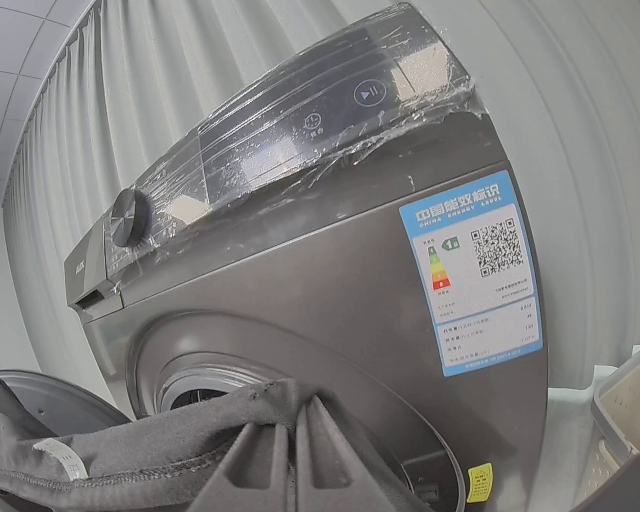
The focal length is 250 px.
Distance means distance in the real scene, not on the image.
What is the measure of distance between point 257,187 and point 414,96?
107 millimetres

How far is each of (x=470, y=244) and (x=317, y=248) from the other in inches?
3.57

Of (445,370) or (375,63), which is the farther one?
(445,370)

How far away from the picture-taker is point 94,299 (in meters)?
0.278

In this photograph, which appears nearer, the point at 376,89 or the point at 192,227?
the point at 376,89

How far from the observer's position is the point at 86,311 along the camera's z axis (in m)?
0.299

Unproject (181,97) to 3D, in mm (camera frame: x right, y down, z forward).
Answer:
(-520, -622, 792)

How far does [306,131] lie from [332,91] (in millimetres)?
30

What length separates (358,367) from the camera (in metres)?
0.170

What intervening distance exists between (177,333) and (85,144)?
152.8 centimetres

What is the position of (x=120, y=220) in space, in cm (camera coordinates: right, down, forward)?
(-19.7, -3.6, 20.4)

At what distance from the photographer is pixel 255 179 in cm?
15.7

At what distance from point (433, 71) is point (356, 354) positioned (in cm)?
17.8

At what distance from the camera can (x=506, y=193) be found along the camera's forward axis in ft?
0.408

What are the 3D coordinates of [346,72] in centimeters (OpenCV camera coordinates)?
(1.9, -11.1, 13.5)

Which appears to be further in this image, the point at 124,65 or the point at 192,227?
the point at 124,65

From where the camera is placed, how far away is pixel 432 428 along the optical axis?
158mm

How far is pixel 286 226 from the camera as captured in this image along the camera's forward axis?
16.4cm

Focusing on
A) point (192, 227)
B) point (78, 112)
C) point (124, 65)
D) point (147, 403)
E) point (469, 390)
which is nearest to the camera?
point (469, 390)

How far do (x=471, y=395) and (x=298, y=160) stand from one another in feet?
0.617

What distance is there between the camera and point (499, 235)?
129 mm

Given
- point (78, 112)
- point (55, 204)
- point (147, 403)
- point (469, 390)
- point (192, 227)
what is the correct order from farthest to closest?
1. point (55, 204)
2. point (78, 112)
3. point (147, 403)
4. point (192, 227)
5. point (469, 390)

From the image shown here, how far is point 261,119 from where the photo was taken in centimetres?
15.7
